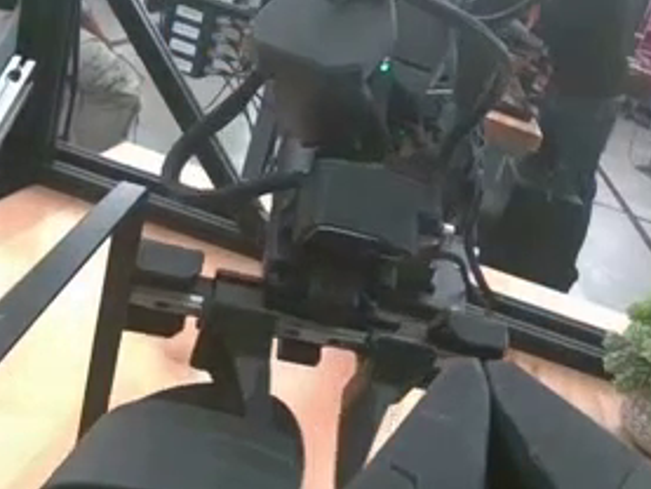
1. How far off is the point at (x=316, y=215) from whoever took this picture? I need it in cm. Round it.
Roughly 33 centimeters.
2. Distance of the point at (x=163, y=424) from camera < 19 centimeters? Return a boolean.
False
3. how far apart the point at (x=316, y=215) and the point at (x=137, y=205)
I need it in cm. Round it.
Roughly 7 centimeters.
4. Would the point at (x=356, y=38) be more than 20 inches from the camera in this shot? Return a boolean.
False
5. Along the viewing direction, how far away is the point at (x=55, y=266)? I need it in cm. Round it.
Roughly 23 centimeters.
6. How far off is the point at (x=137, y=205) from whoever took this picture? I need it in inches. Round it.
Roughly 12 inches.
